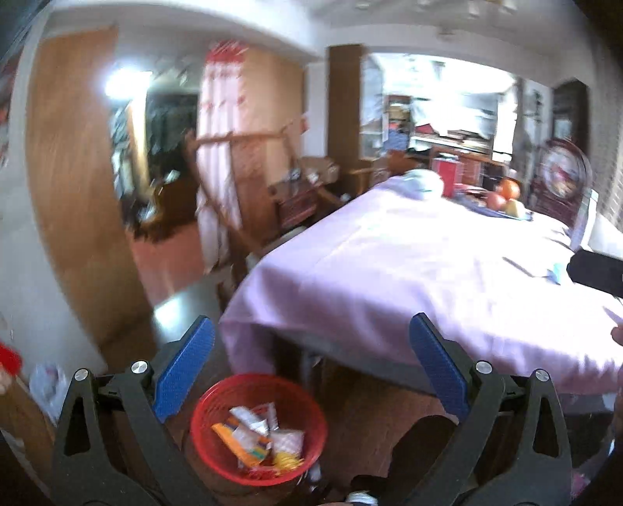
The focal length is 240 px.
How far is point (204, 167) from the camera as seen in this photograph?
1599 millimetres

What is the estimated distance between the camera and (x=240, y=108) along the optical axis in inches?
62.68

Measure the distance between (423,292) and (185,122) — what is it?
13.100 ft

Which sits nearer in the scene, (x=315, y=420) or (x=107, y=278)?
(x=315, y=420)

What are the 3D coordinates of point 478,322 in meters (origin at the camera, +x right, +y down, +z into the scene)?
(0.198, 0.087, 0.224)

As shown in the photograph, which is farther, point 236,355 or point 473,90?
point 473,90

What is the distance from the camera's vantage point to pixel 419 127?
4.268 metres

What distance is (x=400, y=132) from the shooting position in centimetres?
455.7

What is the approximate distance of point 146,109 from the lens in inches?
92.87

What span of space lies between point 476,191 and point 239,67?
1.850 meters

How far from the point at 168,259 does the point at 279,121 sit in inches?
69.48

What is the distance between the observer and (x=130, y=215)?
8.598ft

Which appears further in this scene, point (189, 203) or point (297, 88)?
point (189, 203)

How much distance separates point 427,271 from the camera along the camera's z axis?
331 mm

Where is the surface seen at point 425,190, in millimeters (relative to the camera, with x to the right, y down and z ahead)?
(351, -182, 669)

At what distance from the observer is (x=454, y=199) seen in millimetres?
747

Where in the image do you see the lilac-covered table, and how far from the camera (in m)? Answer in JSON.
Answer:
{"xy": [389, 273], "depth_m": 0.321}

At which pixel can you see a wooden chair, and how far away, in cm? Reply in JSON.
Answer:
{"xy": [249, 187], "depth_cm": 88.2}

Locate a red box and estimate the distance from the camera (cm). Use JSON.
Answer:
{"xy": [448, 175], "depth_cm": 73.4}

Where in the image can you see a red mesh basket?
(218, 457)

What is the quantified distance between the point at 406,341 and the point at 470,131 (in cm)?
524.6
